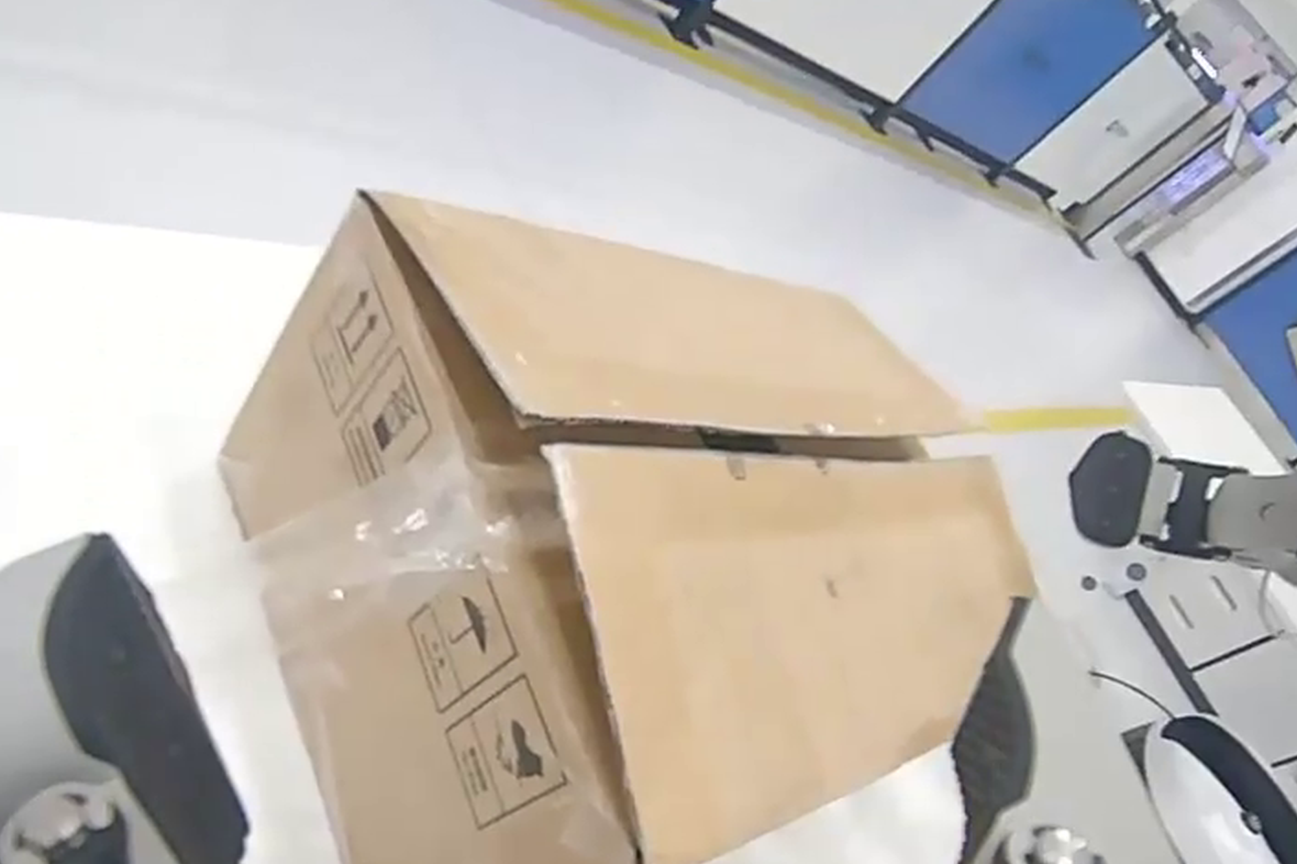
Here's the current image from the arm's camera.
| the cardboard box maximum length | 13.4 inches |
